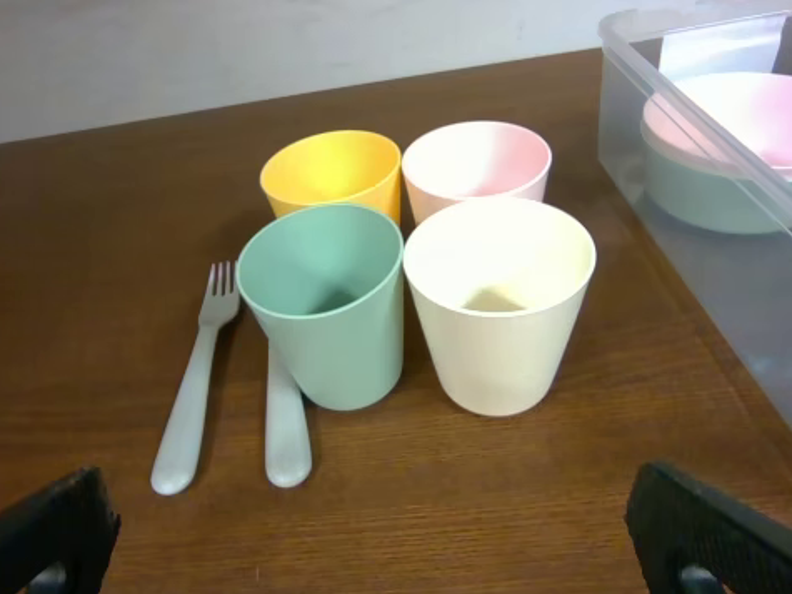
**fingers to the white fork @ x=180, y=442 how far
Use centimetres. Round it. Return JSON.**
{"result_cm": 21}

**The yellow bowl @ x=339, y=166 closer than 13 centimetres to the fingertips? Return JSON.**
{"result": false}

